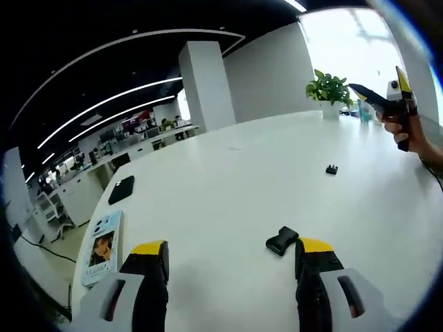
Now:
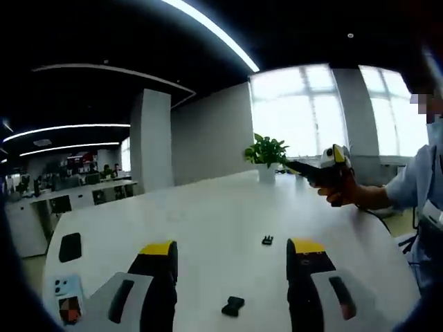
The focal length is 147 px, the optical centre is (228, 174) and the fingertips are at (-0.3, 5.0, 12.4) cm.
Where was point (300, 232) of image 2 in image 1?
[363, 175]
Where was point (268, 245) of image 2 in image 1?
[332, 174]
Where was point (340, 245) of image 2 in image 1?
[401, 197]
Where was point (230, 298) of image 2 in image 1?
[282, 228]
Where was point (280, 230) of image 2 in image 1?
[344, 165]
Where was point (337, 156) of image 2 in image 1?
[403, 85]
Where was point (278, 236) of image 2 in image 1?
[342, 170]
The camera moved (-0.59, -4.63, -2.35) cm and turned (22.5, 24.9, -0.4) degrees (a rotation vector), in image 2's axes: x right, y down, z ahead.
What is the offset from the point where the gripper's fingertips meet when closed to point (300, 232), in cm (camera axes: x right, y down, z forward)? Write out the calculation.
In image 1: (363, 175)
Lens distortion: too large to triangulate
Estimated depth ≈ 29.4 cm
Right of the camera ≈ 16.8 cm
Down from the camera ≈ 13.4 cm
Offset = (right, down, depth) - fingertips = (16.8, 13.4, 29.4) - (-0.3, 5.0, 12.4) = (17.1, 8.4, 17.0) cm
Would the fingertips close on that exact spot? no
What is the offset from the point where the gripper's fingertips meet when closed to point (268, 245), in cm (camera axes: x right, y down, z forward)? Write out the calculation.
In image 1: (332, 174)
Lens distortion: too large to triangulate
Estimated depth ≈ 26.5 cm
Right of the camera ≈ 8.1 cm
Down from the camera ≈ 14.3 cm
Offset = (right, down, depth) - fingertips = (8.1, 14.3, 26.5) - (-0.3, 5.0, 12.4) = (8.4, 9.3, 14.1) cm
Would the fingertips close on that exact spot? no
